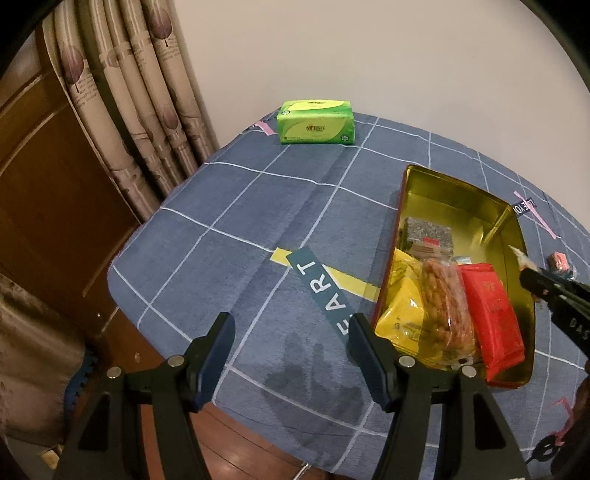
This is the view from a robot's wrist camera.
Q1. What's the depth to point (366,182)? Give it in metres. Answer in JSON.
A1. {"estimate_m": 0.30}

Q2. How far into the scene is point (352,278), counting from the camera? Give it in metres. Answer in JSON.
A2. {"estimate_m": 0.22}

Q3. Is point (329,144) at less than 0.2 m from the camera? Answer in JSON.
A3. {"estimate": false}

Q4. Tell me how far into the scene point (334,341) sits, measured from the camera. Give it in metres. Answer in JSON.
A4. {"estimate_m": 0.19}

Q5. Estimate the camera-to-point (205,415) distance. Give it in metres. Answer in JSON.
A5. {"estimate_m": 0.57}

